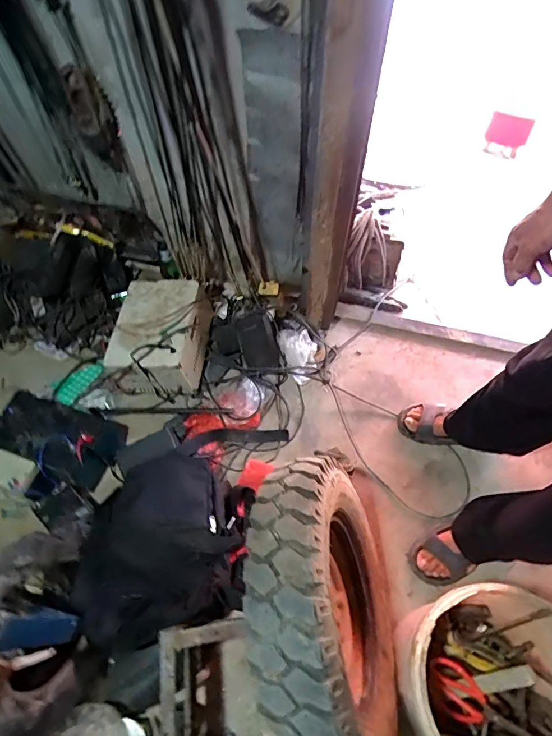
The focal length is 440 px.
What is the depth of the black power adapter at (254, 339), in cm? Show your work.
Edges: (253, 311), (267, 368)
Actual span ≈ 16.7 cm
Apparent span = √((267 - 253)² + (368 - 311)²) = 59 px
Distance = focal length · actual span / apparent span = 440 · 16.7 / 59 = 124.5 cm
